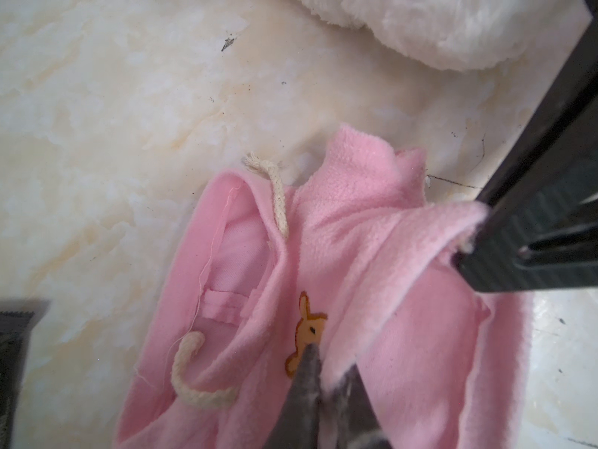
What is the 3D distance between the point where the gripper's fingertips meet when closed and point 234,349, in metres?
0.038

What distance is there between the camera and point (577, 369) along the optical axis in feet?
0.383

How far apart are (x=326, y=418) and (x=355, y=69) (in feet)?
0.626

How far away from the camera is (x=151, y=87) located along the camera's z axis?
199mm

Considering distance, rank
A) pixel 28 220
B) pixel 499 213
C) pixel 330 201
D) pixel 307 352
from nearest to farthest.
pixel 499 213, pixel 307 352, pixel 330 201, pixel 28 220

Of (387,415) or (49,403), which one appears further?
(49,403)

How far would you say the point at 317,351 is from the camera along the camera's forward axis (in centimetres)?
8.6

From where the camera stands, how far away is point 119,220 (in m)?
0.176

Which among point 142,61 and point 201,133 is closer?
point 201,133

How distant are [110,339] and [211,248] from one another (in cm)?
7.7

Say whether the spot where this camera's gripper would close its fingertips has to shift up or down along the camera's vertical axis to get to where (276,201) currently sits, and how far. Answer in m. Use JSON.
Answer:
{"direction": "up", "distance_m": 0.058}

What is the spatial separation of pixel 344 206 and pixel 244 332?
6.6 cm

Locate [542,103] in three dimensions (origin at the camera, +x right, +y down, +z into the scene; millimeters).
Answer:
(68, -31, 62)

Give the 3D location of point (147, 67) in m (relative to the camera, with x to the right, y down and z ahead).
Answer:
(-0.117, -0.115, 0.204)

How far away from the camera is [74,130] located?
7.85 inches

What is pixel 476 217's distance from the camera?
6.6 centimetres

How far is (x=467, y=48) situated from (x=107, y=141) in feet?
0.739

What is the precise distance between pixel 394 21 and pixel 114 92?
20.8cm

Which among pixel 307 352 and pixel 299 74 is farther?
pixel 299 74

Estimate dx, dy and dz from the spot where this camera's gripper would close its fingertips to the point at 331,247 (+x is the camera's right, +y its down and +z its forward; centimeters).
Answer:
(0.4, -3.8, 0.4)

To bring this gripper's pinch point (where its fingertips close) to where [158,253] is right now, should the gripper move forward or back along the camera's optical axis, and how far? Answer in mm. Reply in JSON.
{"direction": "forward", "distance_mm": 71}

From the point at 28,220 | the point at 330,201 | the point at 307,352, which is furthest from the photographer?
the point at 28,220

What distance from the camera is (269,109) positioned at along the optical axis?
0.586ft

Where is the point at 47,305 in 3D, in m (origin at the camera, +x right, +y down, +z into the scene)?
(-0.150, 0.045, 0.170)

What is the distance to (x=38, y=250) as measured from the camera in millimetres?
180

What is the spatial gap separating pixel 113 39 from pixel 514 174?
291 millimetres

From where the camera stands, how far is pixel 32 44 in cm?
22.7
